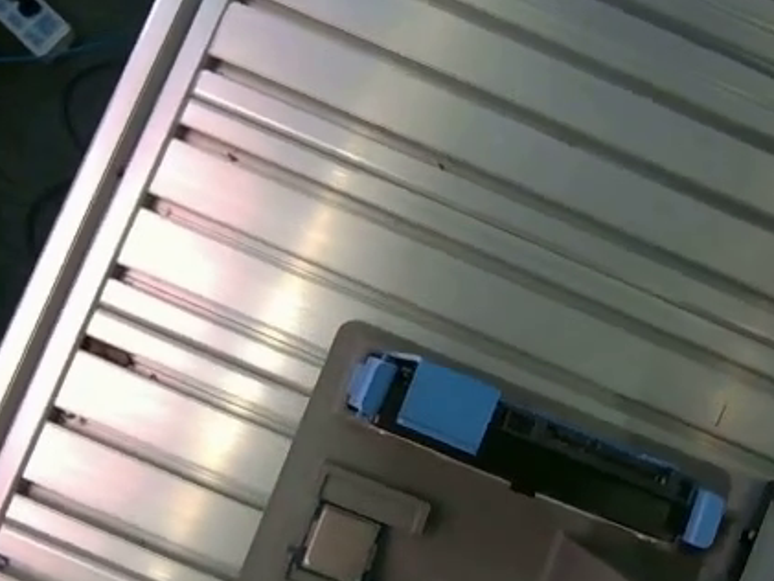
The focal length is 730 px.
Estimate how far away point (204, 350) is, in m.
0.38
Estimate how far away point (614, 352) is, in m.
0.38
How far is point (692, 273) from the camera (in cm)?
38.3
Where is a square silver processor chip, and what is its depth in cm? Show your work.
Position in the image: (341, 545)
Edge pixels: (309, 533), (372, 558)
Apparent size = √((372 - 309)² + (558 - 533)²) = 68 px
Physical size ≈ 3.3 cm
Distance = focal length × physical size / apparent size = 730 × 3.3 / 68 = 35.4 cm
